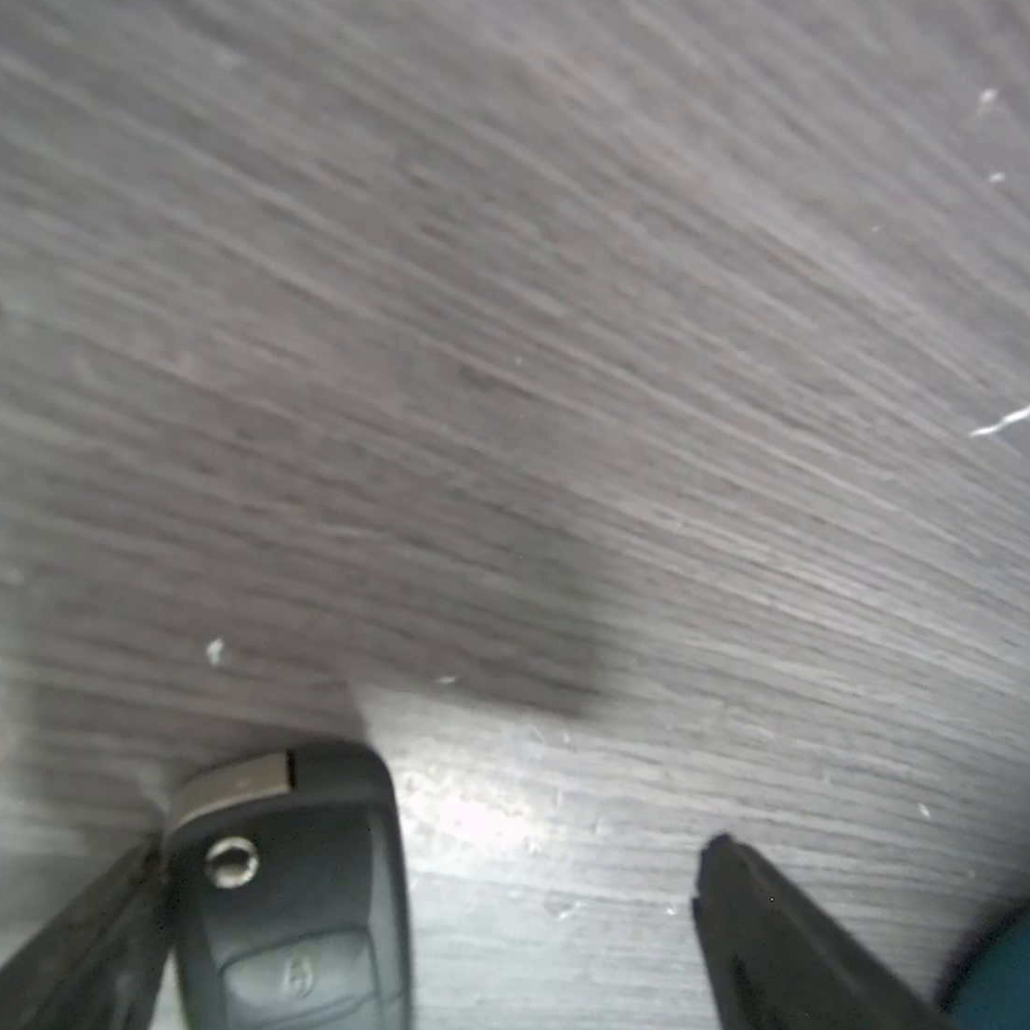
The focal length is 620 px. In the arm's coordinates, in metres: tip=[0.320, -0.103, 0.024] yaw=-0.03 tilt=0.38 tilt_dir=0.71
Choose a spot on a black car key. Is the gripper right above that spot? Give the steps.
Black car key: at (283, 847)
Spot straight below the gripper: (405, 840)
Gap right in the picture ≈ -0.020 m
Gap up in the picture ≈ 0.013 m
Picture right, in the arm's axes = (cos(yaw), sin(yaw)) = (cos(-0.03), sin(-0.03)) = (1.000, -0.030)
Picture up, in the arm's axes = (-sin(yaw), cos(yaw)) = (0.030, 1.000)
Move = gap right * picture right + gap up * picture up = -0.020 * (1.000, -0.030) + 0.013 * (0.030, 1.000) = (-0.020, 0.014) m
New position = tip + move = (0.320, -0.103) + (-0.020, 0.014) = (0.300, -0.089) m
Length of the move = sqrt((-0.020)^2 + 0.014^2) = 0.024 m
Lined up (within 0.02 m)? 0.024 >= 0.02, so no
